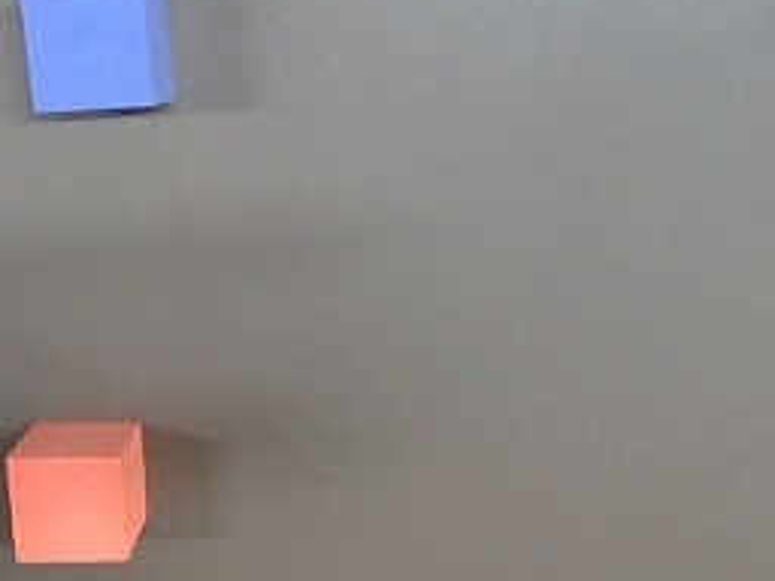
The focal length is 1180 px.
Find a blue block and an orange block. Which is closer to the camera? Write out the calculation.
Blue block: at (98, 34), depth ≈ 56.4 cm
Orange block: at (77, 479), depth ≈ 62.7 cm
Comparison: 56.4 < 62.7
Closer: blue block
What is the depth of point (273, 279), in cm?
65.6
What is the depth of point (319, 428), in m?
0.68
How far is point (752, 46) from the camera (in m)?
0.62
